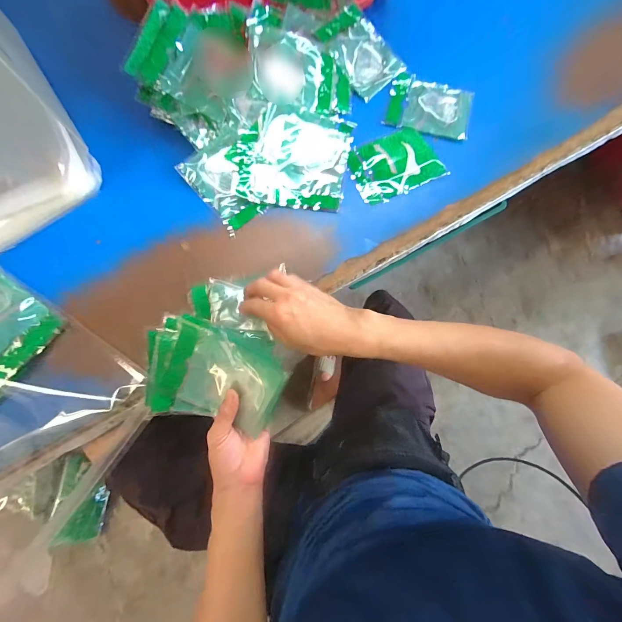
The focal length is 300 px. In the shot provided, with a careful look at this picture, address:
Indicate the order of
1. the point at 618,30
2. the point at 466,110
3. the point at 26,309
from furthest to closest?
the point at 618,30 > the point at 466,110 > the point at 26,309

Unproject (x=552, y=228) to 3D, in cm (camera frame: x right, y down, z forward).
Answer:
(104.5, -35.9, 128.4)

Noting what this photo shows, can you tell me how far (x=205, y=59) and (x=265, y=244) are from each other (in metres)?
0.28

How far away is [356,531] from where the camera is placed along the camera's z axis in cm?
34.8

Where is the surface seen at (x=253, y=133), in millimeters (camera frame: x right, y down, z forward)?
(-87, -268, 449)

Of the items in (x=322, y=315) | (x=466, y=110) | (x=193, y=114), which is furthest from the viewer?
(x=466, y=110)

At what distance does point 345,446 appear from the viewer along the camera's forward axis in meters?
0.50

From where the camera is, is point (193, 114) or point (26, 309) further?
point (193, 114)

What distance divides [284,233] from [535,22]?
155.5cm

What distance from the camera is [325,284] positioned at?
426 mm

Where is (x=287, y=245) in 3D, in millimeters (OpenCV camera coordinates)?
(-34, -95, 433)

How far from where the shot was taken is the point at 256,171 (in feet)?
1.46

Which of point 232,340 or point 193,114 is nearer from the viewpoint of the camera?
point 232,340

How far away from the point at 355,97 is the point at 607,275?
53.38 inches

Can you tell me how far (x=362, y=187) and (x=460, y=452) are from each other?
3.417ft

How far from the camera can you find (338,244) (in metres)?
0.43

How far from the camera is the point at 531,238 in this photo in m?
1.28

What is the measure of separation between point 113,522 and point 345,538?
1073 millimetres

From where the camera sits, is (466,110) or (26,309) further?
(466,110)

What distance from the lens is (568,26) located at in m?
1.08

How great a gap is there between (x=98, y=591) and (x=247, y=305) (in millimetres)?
1275

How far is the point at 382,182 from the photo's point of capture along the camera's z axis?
0.46 m

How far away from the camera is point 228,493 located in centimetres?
35.7
